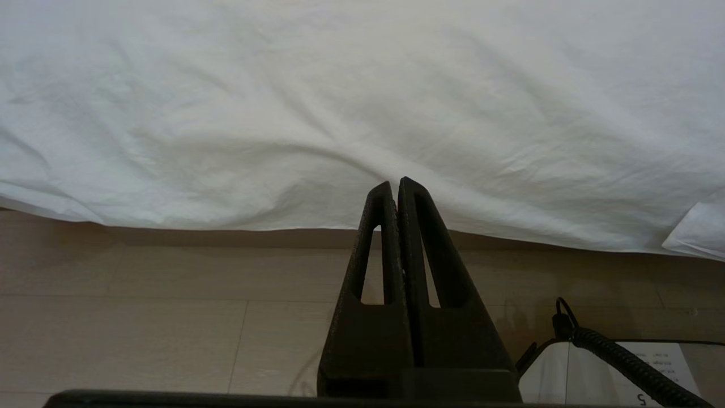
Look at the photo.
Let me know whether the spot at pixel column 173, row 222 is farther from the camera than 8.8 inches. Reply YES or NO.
YES
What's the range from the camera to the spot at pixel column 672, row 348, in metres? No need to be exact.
About 0.69 metres
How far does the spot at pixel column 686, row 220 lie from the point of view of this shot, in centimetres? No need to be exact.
About 38 centimetres
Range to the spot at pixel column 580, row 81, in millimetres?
About 346 millimetres
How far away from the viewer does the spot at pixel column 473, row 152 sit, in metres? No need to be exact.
About 0.37 metres
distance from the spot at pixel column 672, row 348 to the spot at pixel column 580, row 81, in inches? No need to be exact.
About 25 inches
